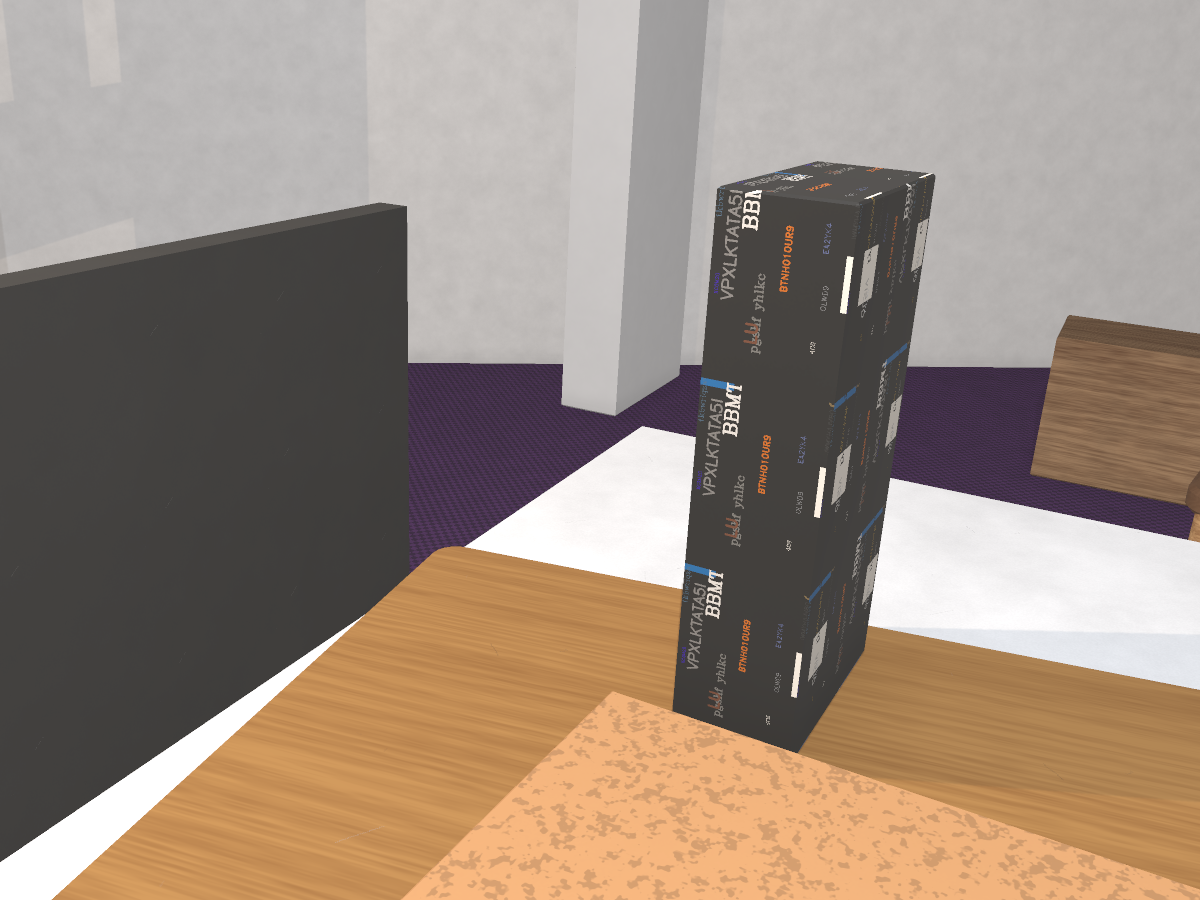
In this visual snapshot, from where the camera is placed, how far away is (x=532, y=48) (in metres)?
3.009

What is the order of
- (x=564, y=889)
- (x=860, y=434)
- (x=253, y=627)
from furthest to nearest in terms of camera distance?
(x=253, y=627) > (x=860, y=434) > (x=564, y=889)

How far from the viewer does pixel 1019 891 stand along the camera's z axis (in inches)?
9.51

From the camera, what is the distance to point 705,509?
0.348 m

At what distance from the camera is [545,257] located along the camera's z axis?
3.208 meters

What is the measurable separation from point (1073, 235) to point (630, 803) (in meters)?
3.517

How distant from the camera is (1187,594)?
1.618 feet

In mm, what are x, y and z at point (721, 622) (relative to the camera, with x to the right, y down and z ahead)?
(37, 53, 357)

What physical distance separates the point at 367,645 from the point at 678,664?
0.119m

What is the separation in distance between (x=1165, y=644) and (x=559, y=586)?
23.7 cm

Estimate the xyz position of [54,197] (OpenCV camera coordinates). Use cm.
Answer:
(-139.1, -64.4, 296.6)

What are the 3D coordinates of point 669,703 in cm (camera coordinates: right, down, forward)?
(2.4, 8.6, 39.4)

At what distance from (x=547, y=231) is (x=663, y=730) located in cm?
297.4

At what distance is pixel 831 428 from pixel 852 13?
120.74 inches

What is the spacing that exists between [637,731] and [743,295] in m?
0.122

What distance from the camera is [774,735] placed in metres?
0.360

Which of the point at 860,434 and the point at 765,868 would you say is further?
the point at 860,434

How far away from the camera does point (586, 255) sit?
2813mm

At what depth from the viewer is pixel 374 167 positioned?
3.056 metres

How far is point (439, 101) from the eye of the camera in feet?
9.912

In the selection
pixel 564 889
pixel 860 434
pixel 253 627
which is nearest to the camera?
pixel 564 889

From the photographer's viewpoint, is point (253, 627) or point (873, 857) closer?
point (873, 857)

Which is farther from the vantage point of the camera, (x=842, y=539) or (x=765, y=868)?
(x=842, y=539)
